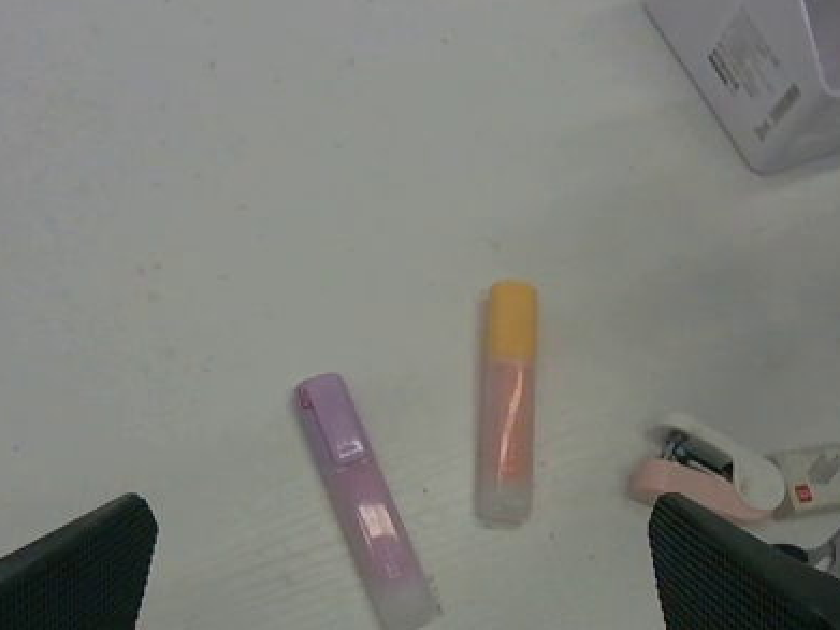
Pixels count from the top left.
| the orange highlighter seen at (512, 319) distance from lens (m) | 0.402 |
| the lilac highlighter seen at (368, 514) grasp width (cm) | 2.4 |
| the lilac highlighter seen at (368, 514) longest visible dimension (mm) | 117 |
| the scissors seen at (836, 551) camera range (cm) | 40.9 |
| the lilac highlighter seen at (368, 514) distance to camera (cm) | 36.5 |
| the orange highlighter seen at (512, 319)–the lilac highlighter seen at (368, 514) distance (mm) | 117 |
